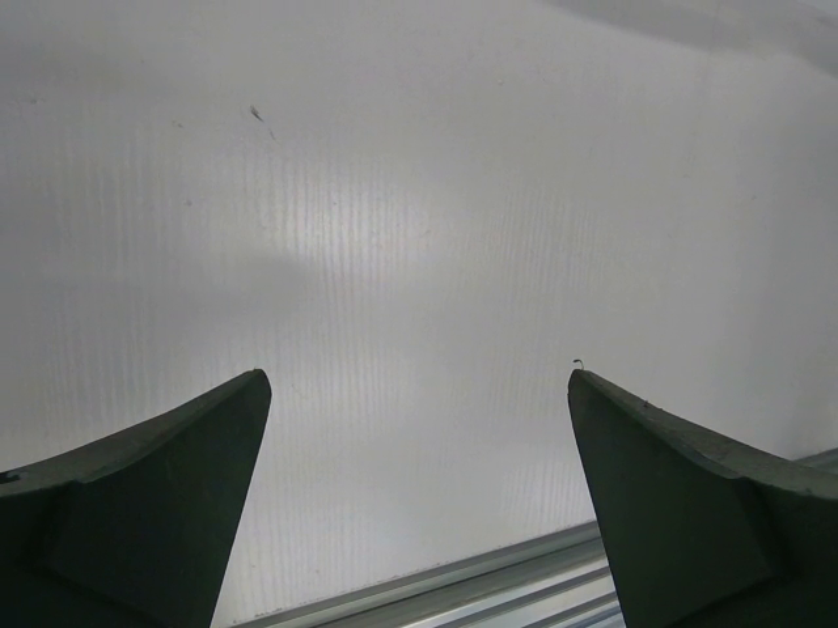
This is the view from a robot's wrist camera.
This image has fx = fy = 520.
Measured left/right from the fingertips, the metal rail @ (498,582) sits 5.8 cm to the right.
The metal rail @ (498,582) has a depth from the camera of 37.4 cm.
